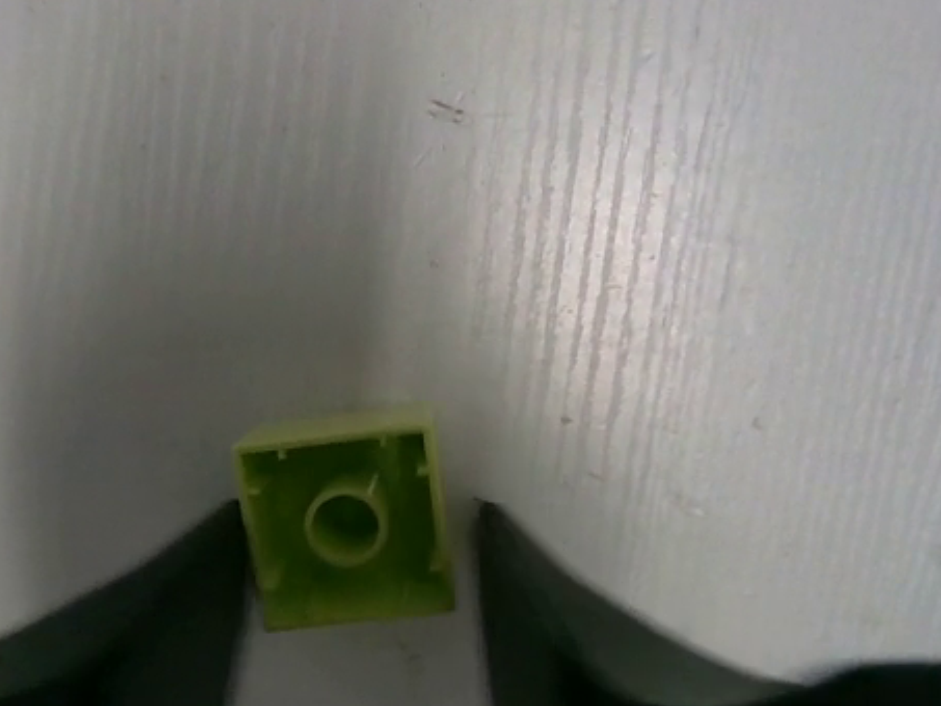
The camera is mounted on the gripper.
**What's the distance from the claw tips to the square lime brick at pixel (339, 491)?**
2.3cm

